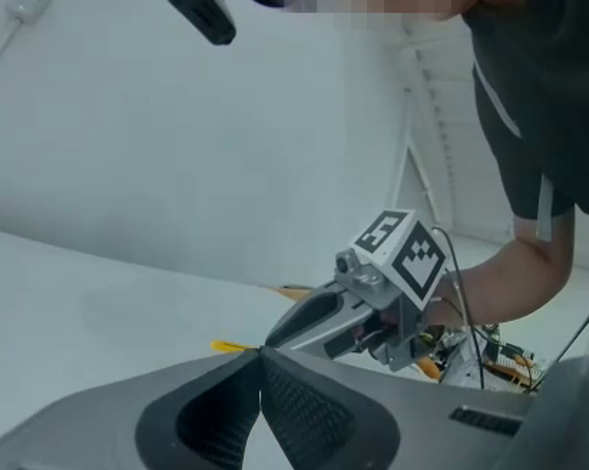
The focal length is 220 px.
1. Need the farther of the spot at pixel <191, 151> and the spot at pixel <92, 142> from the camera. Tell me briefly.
I think the spot at pixel <191, 151>.
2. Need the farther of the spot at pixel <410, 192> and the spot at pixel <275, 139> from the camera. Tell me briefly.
I think the spot at pixel <410, 192>.
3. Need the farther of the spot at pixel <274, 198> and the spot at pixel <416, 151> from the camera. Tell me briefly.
I think the spot at pixel <416, 151>.
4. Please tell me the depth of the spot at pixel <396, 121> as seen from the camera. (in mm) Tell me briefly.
1666 millimeters or so.
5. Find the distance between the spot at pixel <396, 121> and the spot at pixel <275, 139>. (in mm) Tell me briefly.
Roughly 1440 millimeters in a straight line.
